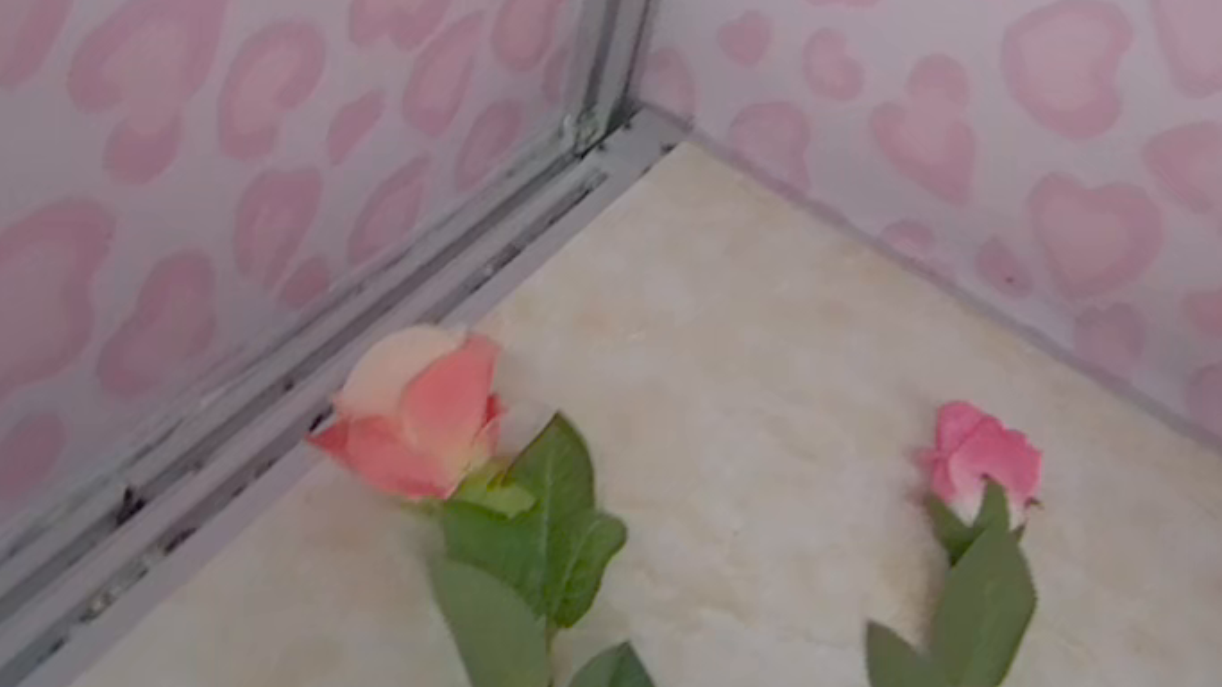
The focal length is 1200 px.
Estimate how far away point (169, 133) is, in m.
0.45
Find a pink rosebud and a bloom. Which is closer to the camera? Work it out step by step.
Pink rosebud: at (977, 451), depth: about 53.1 cm
Bloom: at (405, 437), depth: about 43.8 cm
Comparison: 43.8 < 53.1
Closer to the camera: bloom
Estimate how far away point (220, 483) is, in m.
0.48
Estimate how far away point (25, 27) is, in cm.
37.0
